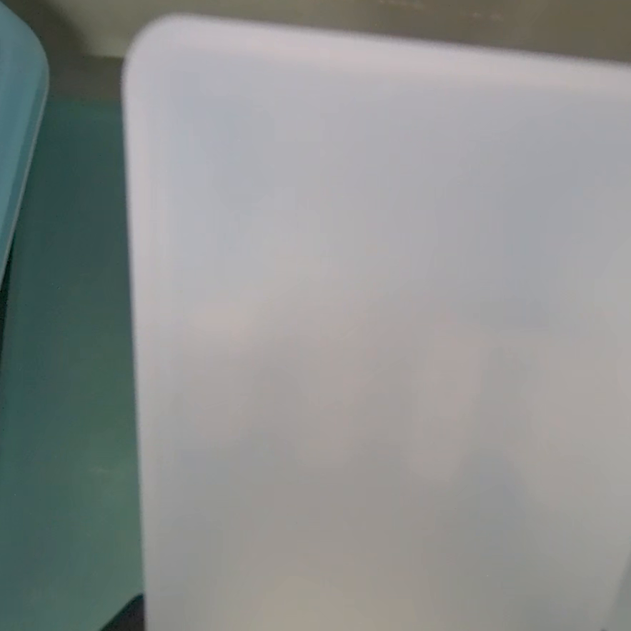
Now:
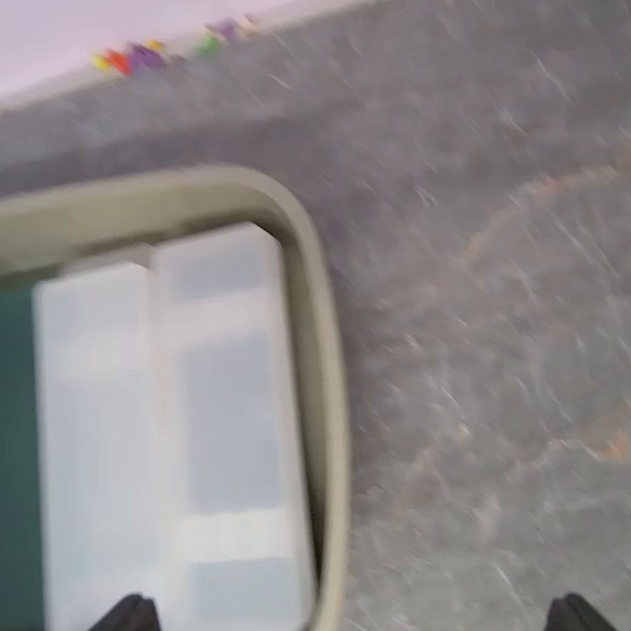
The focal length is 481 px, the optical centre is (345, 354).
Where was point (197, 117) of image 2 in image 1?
out of view
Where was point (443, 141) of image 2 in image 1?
out of view
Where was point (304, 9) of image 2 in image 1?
out of view
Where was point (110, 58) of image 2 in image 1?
out of view
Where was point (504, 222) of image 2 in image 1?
out of view
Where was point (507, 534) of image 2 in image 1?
out of view
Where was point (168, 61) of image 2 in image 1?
out of view
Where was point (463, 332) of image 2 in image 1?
out of view
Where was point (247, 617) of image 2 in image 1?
out of view
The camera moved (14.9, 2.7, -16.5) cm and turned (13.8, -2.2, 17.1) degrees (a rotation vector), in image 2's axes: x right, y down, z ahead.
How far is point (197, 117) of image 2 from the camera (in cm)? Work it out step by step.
Match in image 1: out of view, so can't triangulate
Depth ≈ 34.1 cm
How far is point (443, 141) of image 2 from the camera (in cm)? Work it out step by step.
Match in image 1: out of view, so can't triangulate
Depth ≈ 30.7 cm
